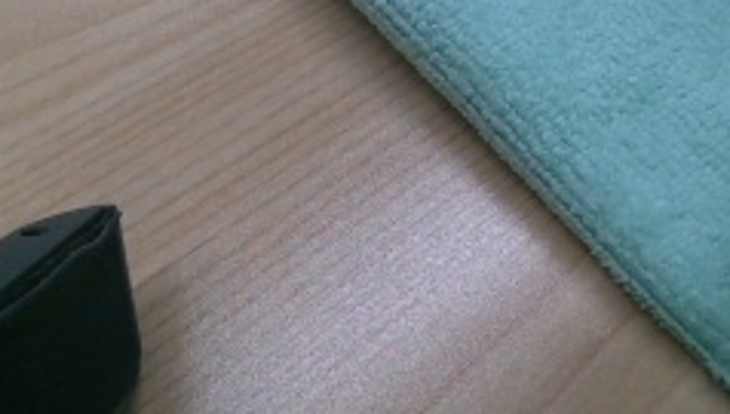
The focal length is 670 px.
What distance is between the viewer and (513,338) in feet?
0.31

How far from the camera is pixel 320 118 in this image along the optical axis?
0.11 metres

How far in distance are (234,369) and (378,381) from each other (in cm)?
2.0

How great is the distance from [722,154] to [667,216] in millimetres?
14

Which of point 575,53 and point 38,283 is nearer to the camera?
point 38,283

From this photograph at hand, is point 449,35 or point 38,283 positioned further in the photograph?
point 449,35

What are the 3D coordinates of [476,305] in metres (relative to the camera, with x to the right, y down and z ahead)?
(0.017, 0.015, 0.097)

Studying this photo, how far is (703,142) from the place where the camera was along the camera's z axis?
9.3cm

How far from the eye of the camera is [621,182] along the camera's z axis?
9.0 centimetres

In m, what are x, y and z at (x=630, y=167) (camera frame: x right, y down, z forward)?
(0.038, -0.006, 0.091)

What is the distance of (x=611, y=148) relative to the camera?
3.65 inches

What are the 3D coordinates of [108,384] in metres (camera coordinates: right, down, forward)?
(-0.030, 0.021, 0.081)

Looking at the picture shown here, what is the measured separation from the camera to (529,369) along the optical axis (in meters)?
0.09

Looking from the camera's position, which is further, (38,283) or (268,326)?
(268,326)

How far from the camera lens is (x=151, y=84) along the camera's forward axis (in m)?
0.12

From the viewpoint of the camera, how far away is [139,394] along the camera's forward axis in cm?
9.4

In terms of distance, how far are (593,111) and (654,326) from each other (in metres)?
0.03

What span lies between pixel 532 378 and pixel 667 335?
1.9cm

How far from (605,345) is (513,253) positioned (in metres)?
0.02

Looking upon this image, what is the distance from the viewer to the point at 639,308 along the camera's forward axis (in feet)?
0.29
